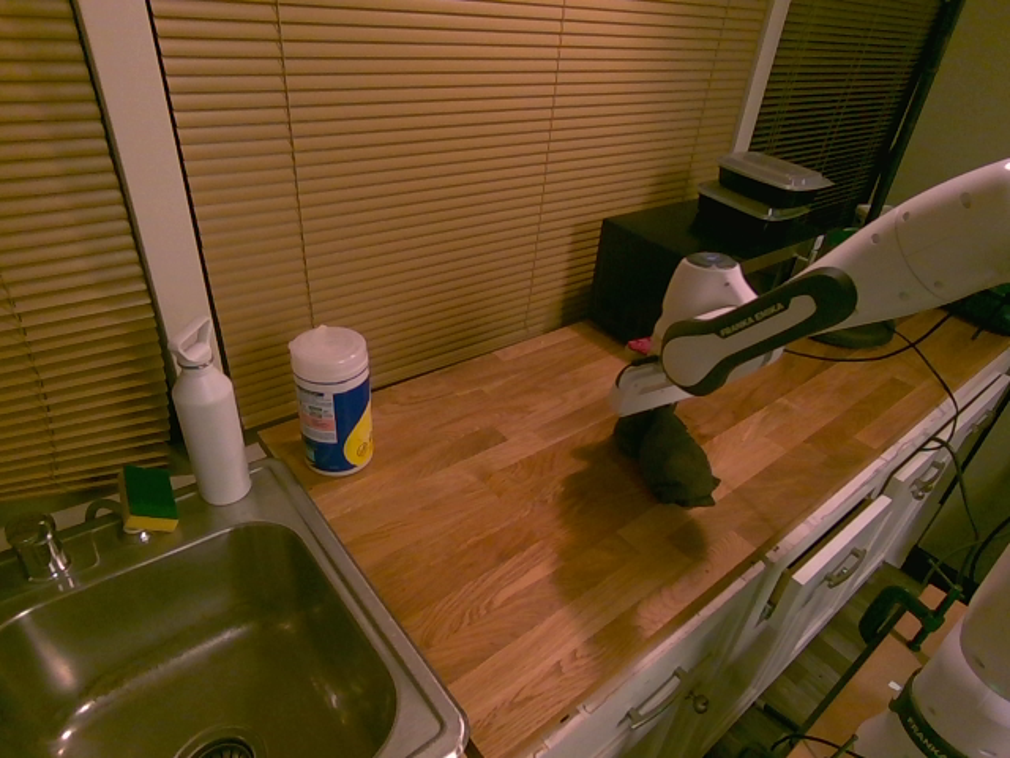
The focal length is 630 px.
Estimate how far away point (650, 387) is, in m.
0.955
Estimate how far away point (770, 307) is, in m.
0.686
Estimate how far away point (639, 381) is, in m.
0.929
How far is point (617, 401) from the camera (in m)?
0.956
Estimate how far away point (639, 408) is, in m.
0.971
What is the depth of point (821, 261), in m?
0.661
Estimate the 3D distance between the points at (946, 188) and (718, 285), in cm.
28.8
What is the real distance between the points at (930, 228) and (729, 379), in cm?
27.5
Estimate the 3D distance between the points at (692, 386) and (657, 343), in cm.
15.8
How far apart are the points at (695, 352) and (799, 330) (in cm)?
12.8
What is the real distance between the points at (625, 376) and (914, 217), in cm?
42.3
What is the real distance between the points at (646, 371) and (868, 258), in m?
0.363
